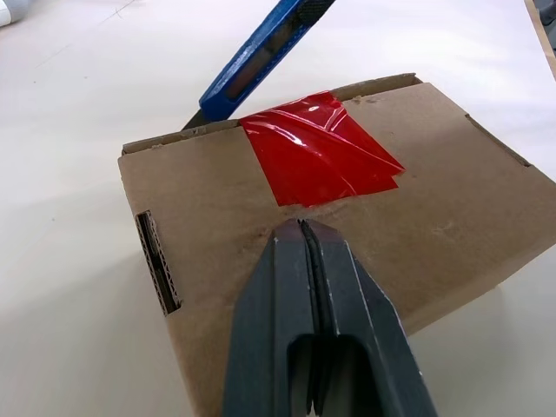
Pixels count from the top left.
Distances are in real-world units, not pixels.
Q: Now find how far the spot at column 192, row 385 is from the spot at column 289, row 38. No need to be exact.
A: 13 centimeters
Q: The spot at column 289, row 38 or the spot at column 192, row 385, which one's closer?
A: the spot at column 192, row 385
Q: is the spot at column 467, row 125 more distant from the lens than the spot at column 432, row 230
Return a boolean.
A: true
